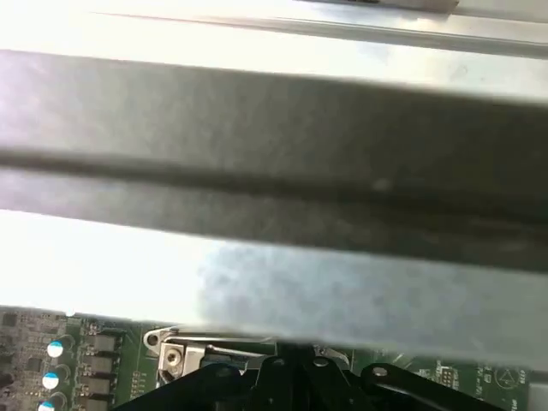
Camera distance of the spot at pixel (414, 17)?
20.7 centimetres

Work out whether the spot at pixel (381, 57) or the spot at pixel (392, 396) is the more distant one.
the spot at pixel (381, 57)

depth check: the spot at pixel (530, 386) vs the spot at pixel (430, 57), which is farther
the spot at pixel (430, 57)

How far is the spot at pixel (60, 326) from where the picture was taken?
17.3 centimetres

